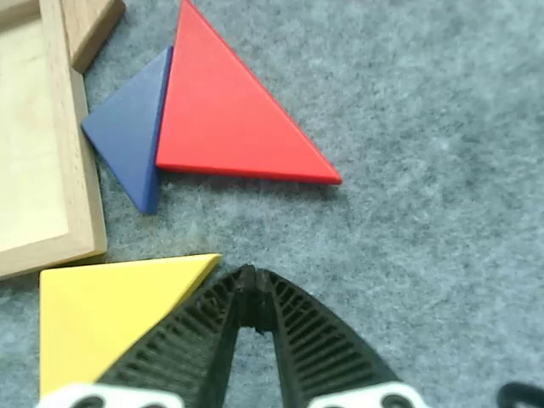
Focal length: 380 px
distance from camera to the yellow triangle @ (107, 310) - 0.131 m.
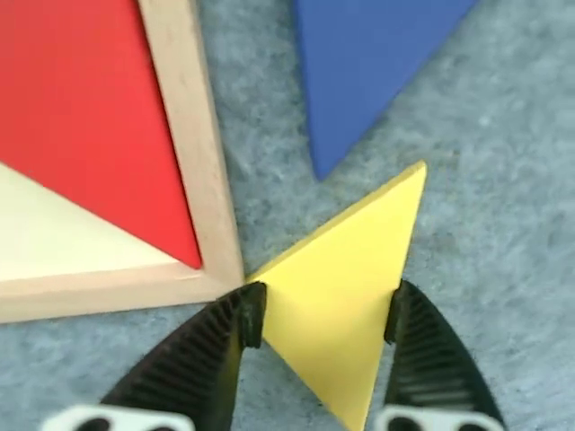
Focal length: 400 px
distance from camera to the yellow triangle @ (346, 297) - 0.106 m.
